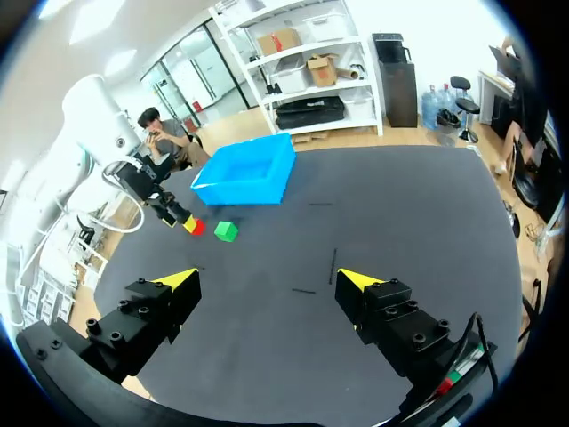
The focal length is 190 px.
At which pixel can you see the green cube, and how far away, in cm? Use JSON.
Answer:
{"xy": [226, 232], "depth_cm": 35.4}

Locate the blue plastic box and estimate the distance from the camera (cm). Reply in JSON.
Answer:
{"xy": [245, 172], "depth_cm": 51.2}

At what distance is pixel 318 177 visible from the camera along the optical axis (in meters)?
0.396

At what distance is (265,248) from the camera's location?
12.98 inches

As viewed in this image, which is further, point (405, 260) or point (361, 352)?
point (405, 260)

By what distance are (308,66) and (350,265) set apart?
1.546 m

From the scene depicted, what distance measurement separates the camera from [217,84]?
3163 mm

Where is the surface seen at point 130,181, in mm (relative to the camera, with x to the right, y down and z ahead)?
(-251, -45, 256)

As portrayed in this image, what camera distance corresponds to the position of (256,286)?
287 mm

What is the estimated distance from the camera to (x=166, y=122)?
1.490 m

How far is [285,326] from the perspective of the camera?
0.226 m

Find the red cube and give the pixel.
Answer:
(198, 228)

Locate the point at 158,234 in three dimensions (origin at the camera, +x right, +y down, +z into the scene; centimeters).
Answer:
(-35.4, 8.2, 49.4)

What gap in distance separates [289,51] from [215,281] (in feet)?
5.299

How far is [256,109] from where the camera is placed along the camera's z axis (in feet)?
10.578

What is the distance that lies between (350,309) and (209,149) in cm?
300.1

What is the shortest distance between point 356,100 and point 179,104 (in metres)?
3.945

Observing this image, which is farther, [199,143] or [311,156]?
[199,143]

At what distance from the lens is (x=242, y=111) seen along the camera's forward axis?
3520 millimetres

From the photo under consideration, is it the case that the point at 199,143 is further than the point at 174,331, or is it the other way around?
the point at 199,143
